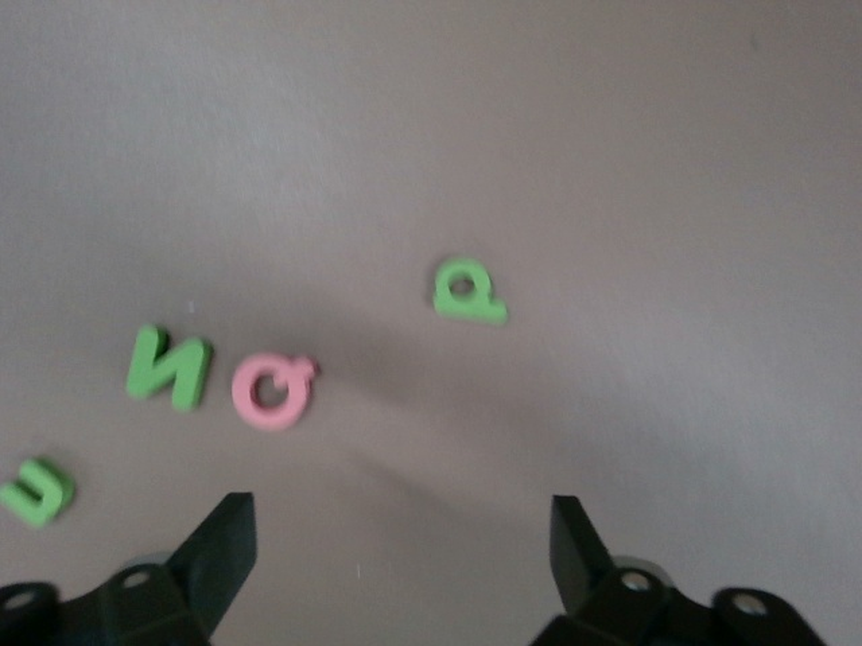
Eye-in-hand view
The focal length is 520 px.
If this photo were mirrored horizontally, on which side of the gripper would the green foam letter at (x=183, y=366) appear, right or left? right
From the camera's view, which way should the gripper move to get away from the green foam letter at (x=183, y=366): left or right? right
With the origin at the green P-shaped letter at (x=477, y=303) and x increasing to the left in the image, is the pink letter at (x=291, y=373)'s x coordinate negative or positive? positive
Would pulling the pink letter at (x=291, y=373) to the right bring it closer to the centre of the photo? yes
